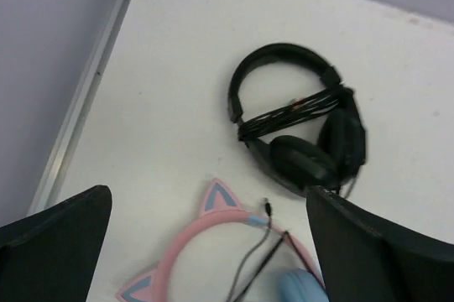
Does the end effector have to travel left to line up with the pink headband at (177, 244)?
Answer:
Yep.
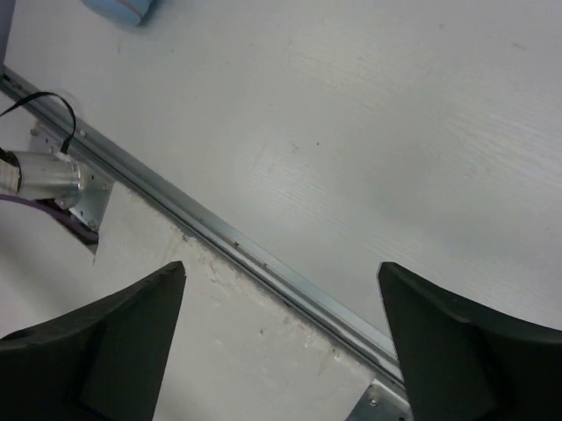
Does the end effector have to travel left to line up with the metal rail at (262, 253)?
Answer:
Yep.
